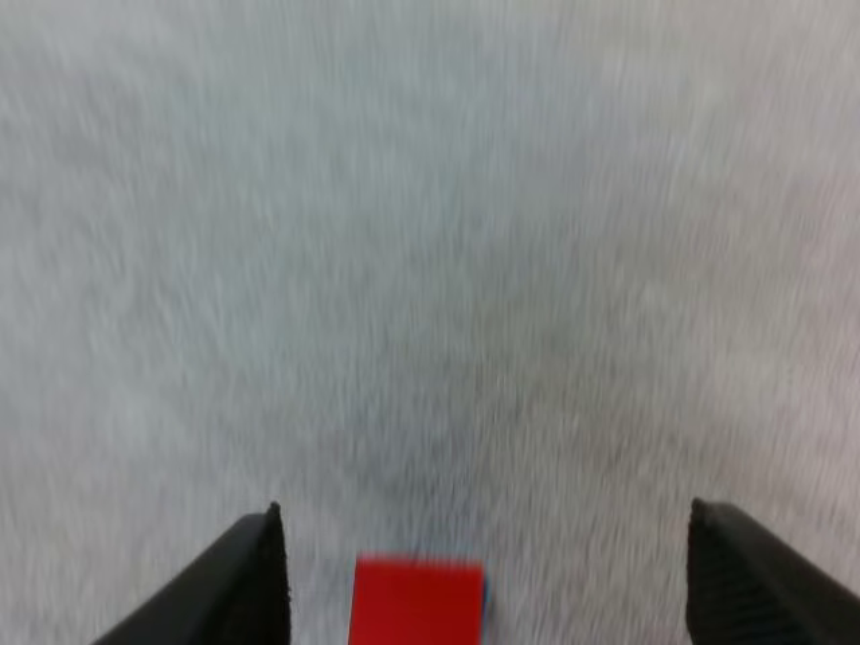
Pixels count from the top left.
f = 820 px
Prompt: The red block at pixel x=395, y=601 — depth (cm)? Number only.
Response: 24.8

